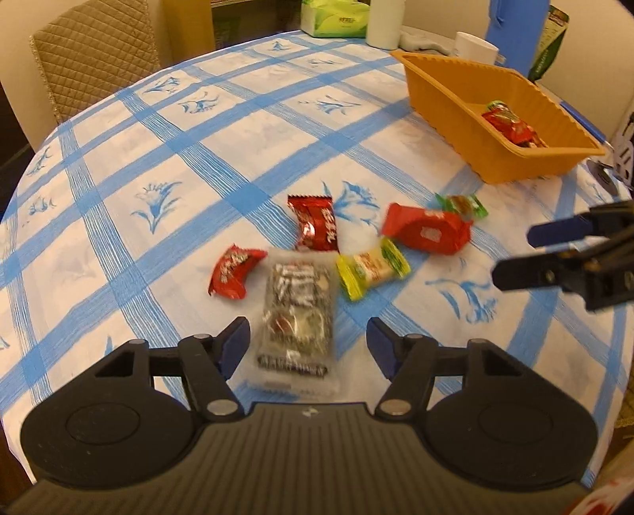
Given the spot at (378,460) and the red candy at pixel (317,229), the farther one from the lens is the red candy at pixel (317,229).
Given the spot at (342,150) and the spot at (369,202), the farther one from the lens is the spot at (342,150).
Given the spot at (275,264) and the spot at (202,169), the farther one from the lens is the spot at (202,169).
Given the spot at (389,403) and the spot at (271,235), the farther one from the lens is the spot at (271,235).
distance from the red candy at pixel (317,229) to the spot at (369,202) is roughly six centimetres
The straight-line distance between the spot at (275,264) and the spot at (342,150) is fifteen centimetres.
